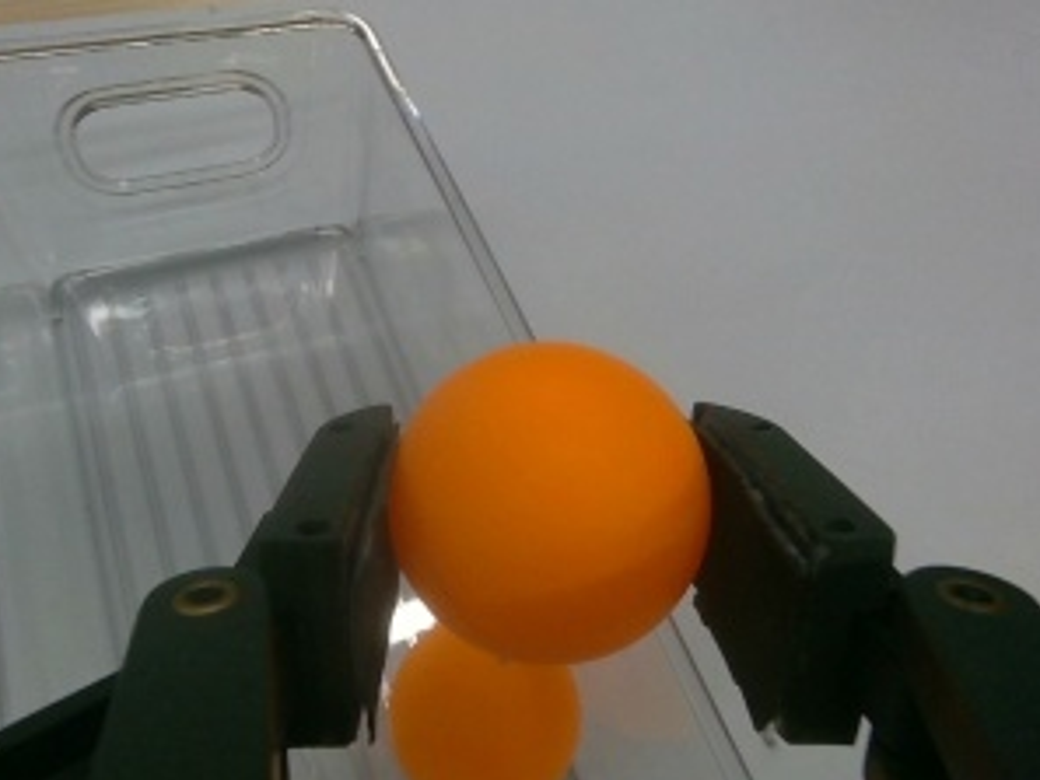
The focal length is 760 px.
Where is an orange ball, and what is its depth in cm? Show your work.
Pixel: (548, 505)
Edges: (390, 503), (709, 503)
Apparent span = 709 - 390 = 319 px
Actual span ≈ 3.6 cm
Distance from the camera = focal length * actual span / apparent span = 760 * 3.6 / 319 = 8.6 cm
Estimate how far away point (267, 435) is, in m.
0.210
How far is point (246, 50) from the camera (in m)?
0.185
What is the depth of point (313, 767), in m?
0.175
